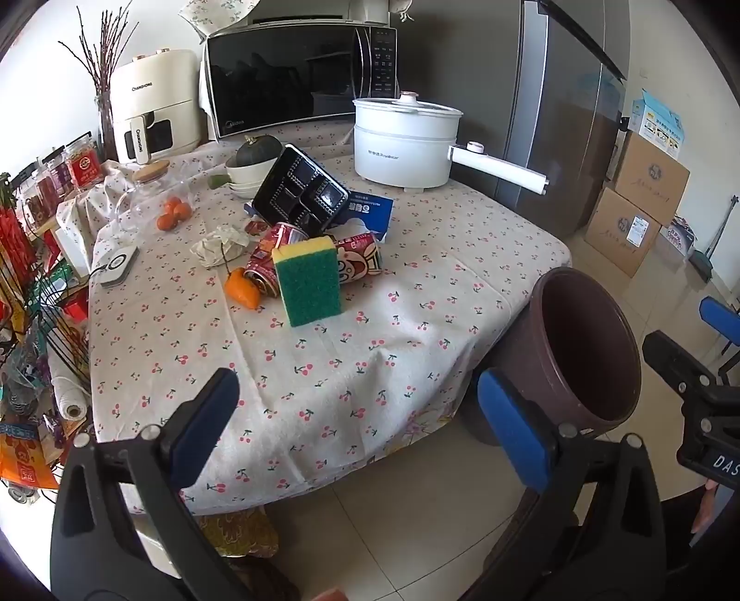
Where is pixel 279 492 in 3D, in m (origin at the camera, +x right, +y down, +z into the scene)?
(-0.078, 0.201, 0.224)

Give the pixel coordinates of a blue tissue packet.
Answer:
[370, 210]

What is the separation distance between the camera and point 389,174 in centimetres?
52.7

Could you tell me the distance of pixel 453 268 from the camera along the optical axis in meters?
0.364

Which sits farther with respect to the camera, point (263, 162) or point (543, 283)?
point (263, 162)

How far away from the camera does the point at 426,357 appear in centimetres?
26.9

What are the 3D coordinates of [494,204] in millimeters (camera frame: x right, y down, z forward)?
(291, -186, 538)

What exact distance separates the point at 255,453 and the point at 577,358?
562 millimetres

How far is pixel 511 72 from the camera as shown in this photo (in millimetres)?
438

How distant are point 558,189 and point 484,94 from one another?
38.2 cm

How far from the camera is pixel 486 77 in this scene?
0.504 meters

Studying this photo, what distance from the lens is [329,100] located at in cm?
56.4

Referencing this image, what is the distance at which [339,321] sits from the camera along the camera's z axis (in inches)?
12.33

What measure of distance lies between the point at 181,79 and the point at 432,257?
2.260 feet

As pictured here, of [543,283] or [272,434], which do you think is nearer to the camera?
[272,434]

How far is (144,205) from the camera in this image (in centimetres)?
41.3

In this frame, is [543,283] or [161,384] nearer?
[161,384]

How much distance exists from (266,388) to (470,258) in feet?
1.027
